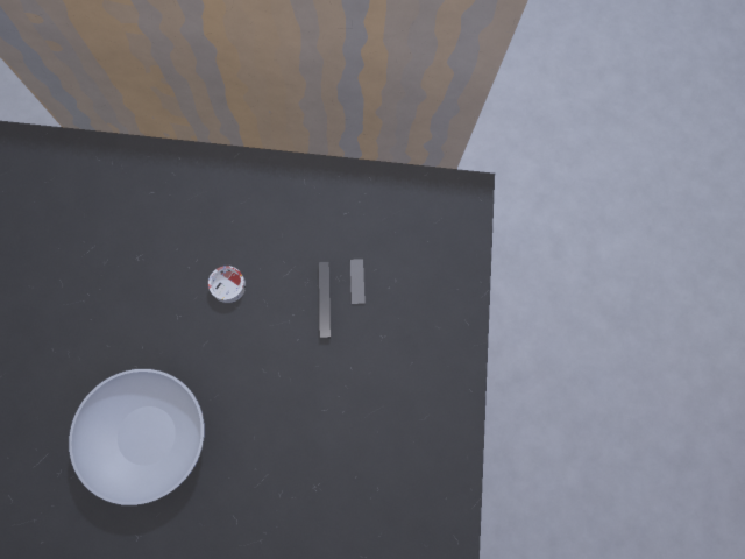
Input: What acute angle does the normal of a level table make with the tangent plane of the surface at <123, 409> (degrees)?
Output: about 68°
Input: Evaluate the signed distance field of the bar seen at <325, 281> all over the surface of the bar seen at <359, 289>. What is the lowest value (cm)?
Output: about 3.5 centimeters
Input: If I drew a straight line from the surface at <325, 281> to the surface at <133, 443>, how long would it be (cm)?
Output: about 38.6 centimeters
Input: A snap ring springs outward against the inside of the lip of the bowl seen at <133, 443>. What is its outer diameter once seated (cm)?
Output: about 18.5 centimeters
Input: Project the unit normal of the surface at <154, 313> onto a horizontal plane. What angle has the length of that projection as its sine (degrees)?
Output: about 0°
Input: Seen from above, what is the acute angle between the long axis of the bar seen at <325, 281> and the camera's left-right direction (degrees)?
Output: about 88°
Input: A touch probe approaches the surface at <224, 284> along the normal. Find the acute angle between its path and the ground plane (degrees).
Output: about 90°
